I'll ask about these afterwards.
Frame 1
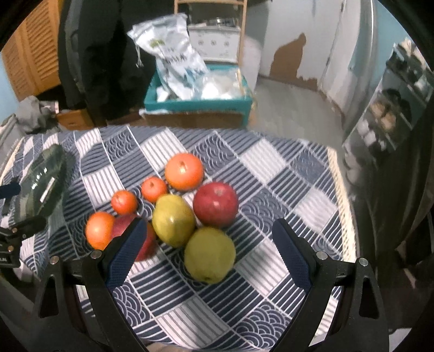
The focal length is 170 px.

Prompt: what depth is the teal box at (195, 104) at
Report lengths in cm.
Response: 48 centimetres, roughly.

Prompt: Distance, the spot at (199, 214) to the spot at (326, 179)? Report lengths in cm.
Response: Approximately 27 centimetres.

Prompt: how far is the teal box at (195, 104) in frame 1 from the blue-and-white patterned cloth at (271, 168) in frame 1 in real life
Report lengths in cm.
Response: Looks like 30 centimetres.

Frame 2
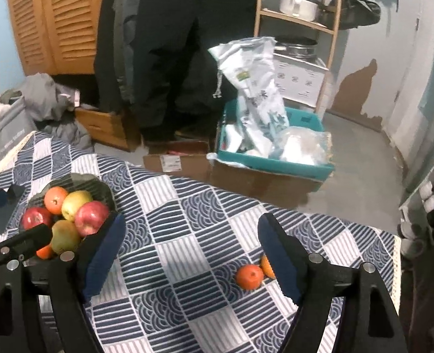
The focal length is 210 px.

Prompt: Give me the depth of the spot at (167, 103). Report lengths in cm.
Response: 67 centimetres from the camera.

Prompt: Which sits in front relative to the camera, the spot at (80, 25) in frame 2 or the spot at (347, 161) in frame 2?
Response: The spot at (80, 25) in frame 2, by the look of it.

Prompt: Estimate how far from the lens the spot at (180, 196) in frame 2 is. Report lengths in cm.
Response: The camera is 40 centimetres from the spot at (180, 196) in frame 2.

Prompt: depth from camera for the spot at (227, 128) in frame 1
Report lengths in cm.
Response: It's about 57 centimetres away.

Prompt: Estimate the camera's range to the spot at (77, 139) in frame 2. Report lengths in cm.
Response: Somewhere near 85 centimetres.

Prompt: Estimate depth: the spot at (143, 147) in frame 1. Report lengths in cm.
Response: It's roughly 33 centimetres from the lens.

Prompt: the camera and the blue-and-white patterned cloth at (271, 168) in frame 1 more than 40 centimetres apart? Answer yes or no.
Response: No

